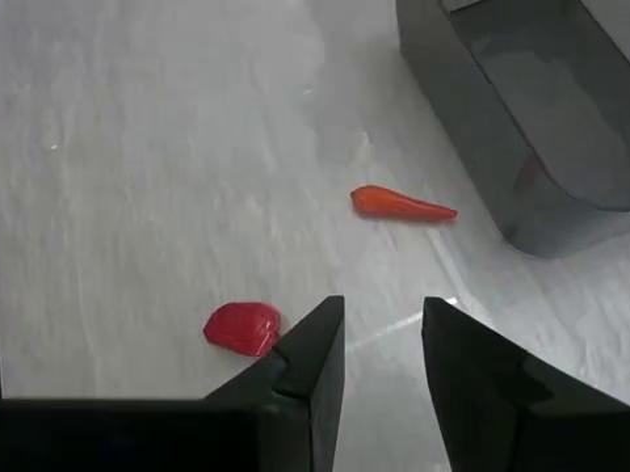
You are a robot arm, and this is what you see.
Operator: Give the end-effector-frame move to the red berry at (242, 325), all three parts.
a) 6.1 centimeters right, then 5.4 centimeters down, then 8.0 centimeters forward b) 6.1 centimeters left, then 5.4 centimeters down, then 8.0 centimeters forward c) 6.1 centimeters left, then 5.4 centimeters up, then 8.0 centimeters forward d) 6.1 centimeters right, then 5.4 centimeters up, then 8.0 centimeters forward
Robot: b)
Operator: Give me the side offset to the carrot stick at (400, 202), measured from the fingertips. Report lengths in cm.
Robot: 1.8 centimeters right
